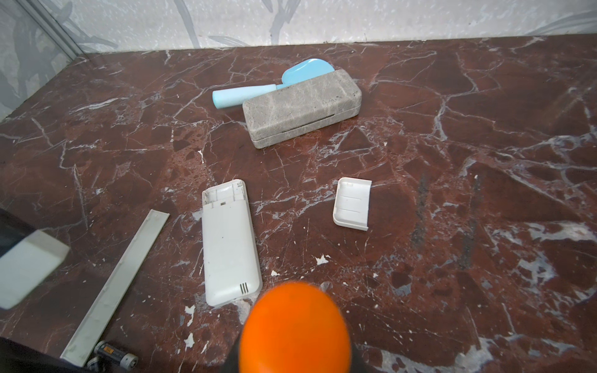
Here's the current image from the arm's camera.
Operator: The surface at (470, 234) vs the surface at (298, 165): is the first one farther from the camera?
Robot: no
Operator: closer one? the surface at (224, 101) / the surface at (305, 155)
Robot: the surface at (305, 155)
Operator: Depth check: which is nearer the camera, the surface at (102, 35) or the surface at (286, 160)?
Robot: the surface at (286, 160)
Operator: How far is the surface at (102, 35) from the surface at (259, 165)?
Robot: 63.4 centimeters
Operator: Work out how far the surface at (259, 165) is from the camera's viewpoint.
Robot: 28.9 centimeters
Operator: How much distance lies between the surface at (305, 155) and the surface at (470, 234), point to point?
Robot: 19.6 centimeters
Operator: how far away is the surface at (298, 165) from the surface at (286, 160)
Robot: 1.9 centimeters
